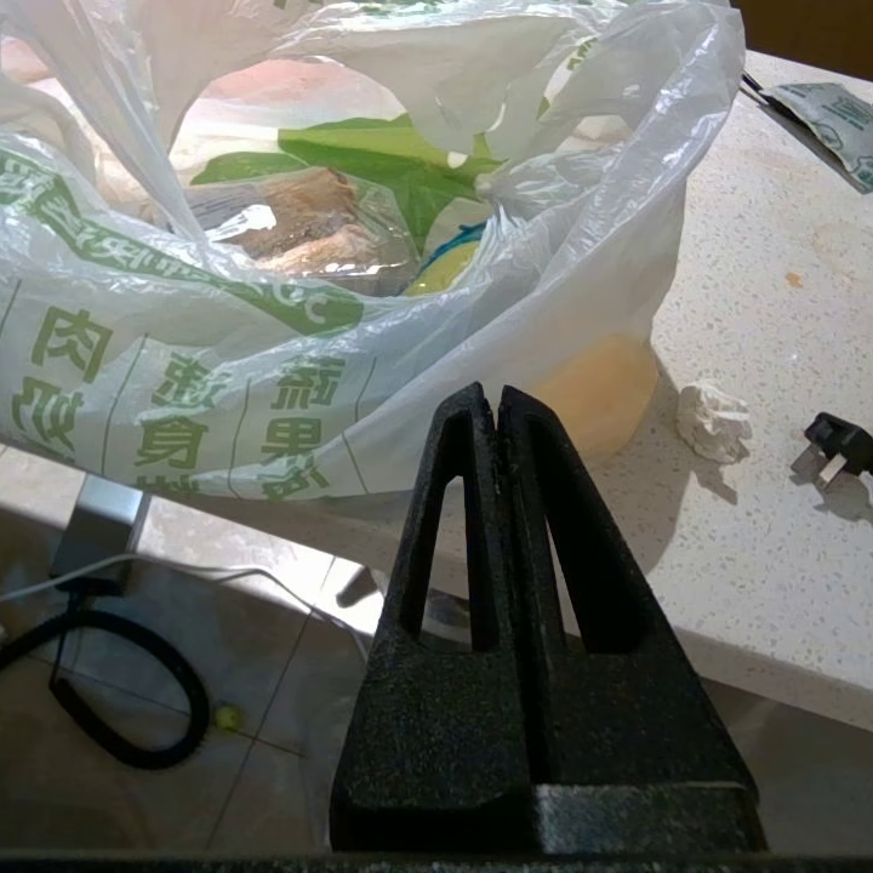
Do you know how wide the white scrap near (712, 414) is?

Looks like 0.038m.

